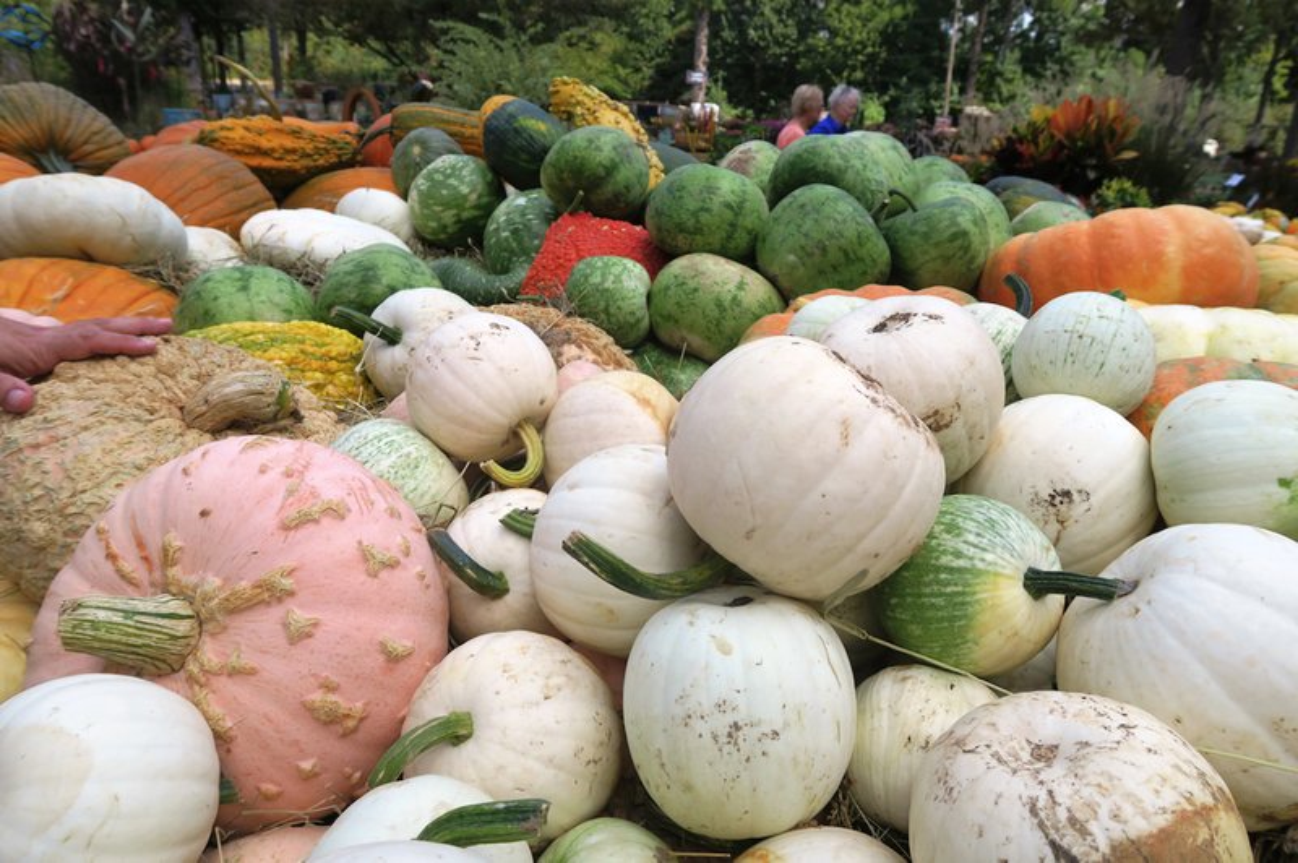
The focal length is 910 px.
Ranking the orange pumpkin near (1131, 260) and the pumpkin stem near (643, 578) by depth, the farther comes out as the orange pumpkin.
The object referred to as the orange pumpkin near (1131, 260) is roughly 42.1 centimeters long.
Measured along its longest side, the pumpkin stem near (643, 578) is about 11.7 centimeters.
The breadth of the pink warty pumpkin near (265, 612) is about 29.4 centimeters.
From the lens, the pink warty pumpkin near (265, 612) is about 70.7 centimeters away.
